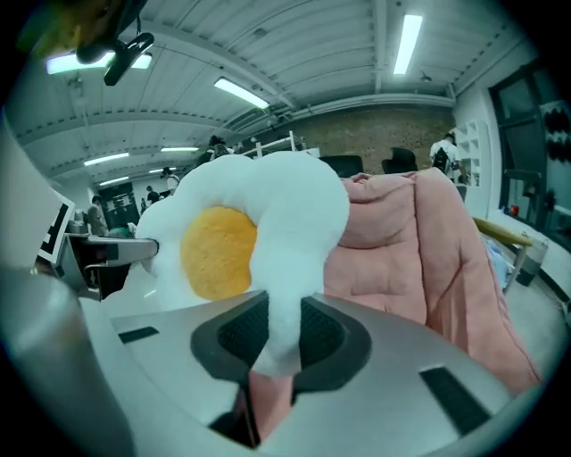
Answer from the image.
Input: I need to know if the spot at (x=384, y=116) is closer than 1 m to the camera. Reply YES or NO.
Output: NO
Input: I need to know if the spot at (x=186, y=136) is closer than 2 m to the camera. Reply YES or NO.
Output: NO
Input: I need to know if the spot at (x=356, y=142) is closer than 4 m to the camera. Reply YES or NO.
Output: YES
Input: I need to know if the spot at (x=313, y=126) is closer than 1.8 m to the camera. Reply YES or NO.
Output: NO
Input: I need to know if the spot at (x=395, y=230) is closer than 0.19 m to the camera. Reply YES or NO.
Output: NO
